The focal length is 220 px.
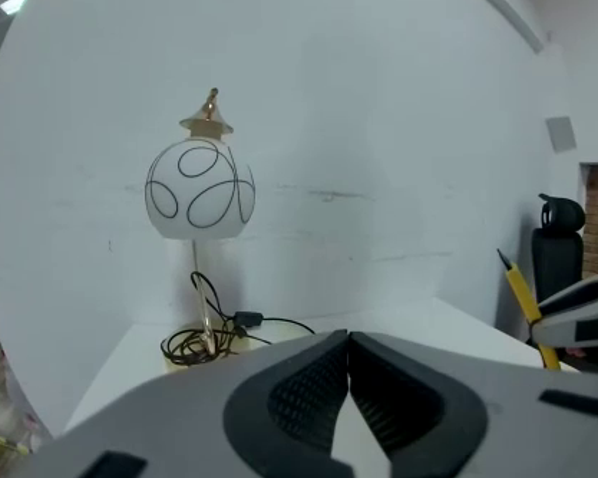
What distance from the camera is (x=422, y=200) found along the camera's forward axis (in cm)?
51.5

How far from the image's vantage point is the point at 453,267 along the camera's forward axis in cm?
58.6

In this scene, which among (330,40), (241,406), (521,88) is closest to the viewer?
(241,406)

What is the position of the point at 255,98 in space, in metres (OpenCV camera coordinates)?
(-0.098, -0.283, 0.399)

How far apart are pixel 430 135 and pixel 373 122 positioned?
191 millimetres

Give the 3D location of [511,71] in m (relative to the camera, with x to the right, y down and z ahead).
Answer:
(0.918, -0.775, 0.513)

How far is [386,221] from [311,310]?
0.284 m

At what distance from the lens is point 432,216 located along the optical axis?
0.531m

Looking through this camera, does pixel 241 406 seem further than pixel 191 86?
No

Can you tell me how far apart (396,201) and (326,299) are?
0.982ft

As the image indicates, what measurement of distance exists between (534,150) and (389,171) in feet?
3.127

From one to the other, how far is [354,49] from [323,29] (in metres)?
0.092

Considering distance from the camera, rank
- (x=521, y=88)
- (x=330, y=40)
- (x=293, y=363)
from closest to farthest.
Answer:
(x=293, y=363) → (x=330, y=40) → (x=521, y=88)

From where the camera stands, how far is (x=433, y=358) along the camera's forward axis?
0.228 ft

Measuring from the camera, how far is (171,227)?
0.223m

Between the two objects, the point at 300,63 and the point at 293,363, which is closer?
the point at 293,363

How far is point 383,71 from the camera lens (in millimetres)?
430

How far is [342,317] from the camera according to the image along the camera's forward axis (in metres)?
0.509

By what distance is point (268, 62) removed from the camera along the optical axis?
1.269 ft

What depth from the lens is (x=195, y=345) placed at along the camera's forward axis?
0.349 m

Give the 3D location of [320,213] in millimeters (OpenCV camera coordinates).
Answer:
(46, -56, 469)

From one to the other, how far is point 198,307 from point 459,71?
1011 millimetres

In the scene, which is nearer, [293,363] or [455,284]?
[293,363]
